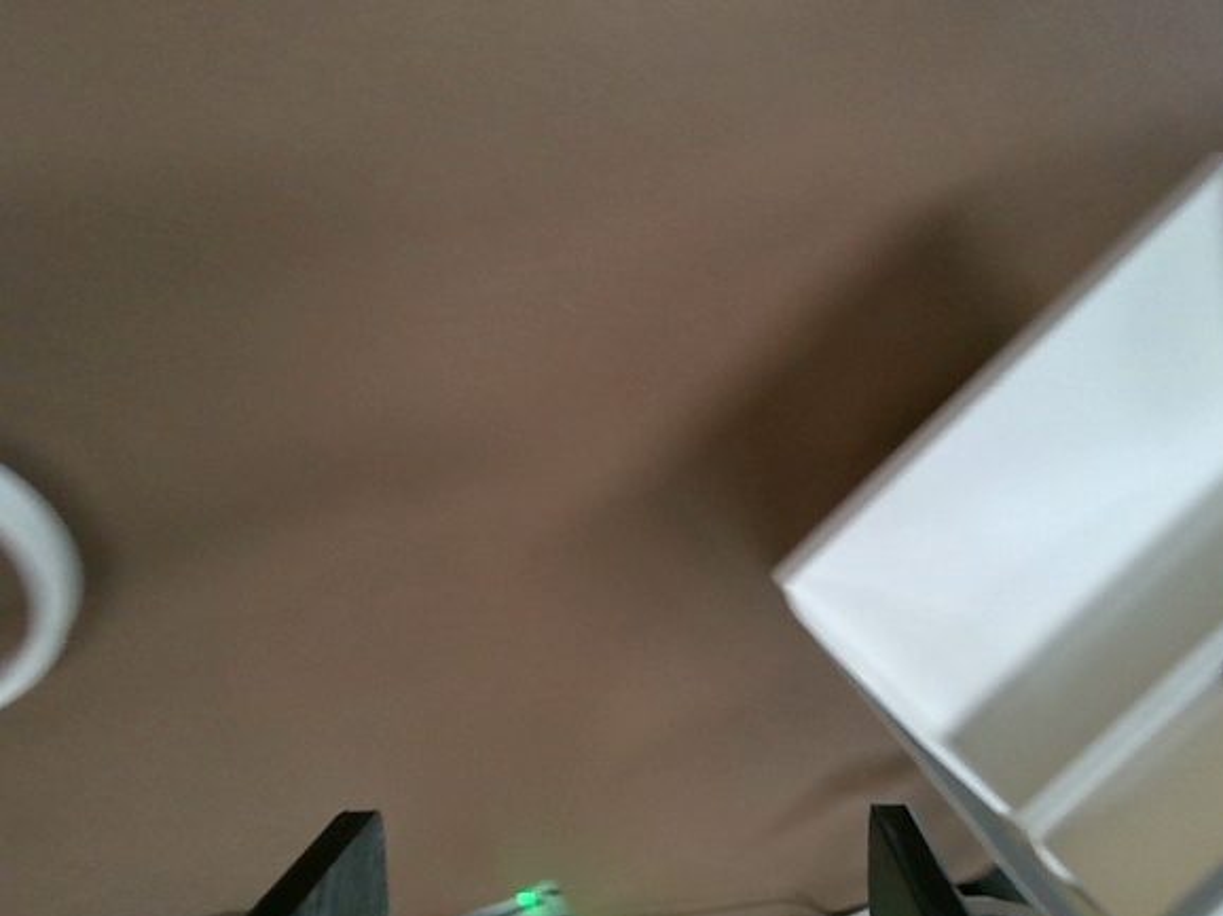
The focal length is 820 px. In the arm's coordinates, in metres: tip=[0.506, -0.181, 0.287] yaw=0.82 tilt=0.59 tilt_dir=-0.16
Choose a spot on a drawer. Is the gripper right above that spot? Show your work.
Drawer: at (1103, 572)
Spot straight below the gripper: (446, 342)
Offset right in the picture ≈ 0.295 m
Offset up in the picture ≈ -0.115 m
Picture right, in the arm's axes = (cos(yaw), sin(yaw)) = (cos(0.82), sin(0.82)) = (0.682, 0.731)
Picture up, in the arm's axes = (-sin(yaw), cos(yaw)) = (-0.731, 0.682)
Move = offset right × picture right + offset up × picture up = 0.295 × (0.682, 0.731) + (-0.115) × (-0.731, 0.682) = (0.285, 0.137) m
Target = tip + move = (0.506, -0.181) + (0.285, 0.137) = (0.791, -0.044) m
Distance to move = √(0.285² + 0.137²) = 0.316 m
Lined up (within 0.02 m)? 0.316 ≥ 0.02, so no
